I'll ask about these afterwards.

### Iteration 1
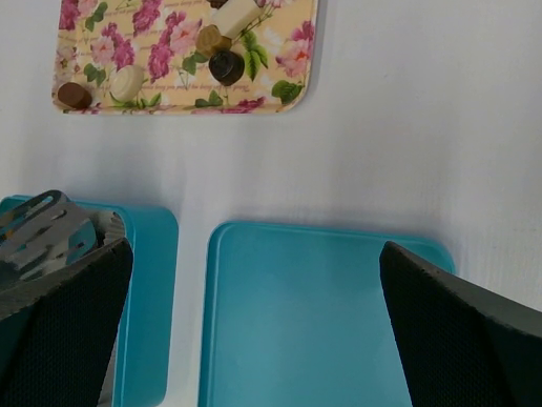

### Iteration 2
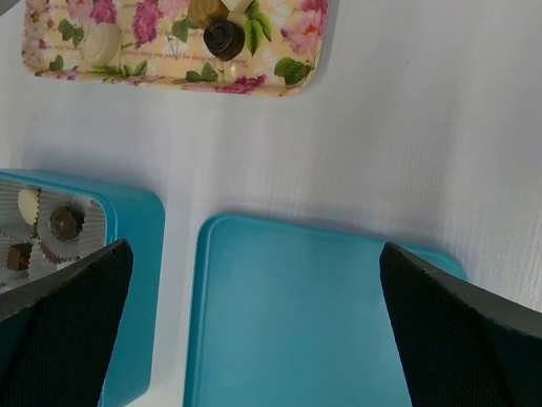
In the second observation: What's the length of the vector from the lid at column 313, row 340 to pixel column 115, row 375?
154 millimetres
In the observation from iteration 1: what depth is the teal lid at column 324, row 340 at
299 millimetres
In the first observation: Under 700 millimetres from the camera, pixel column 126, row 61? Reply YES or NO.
YES
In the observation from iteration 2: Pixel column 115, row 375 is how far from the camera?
308 millimetres
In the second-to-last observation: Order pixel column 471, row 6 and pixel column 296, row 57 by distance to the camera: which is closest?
pixel column 471, row 6
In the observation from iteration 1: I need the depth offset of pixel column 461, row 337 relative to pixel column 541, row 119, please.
-151 millimetres
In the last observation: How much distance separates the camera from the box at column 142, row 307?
324 millimetres
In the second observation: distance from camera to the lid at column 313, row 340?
284 millimetres
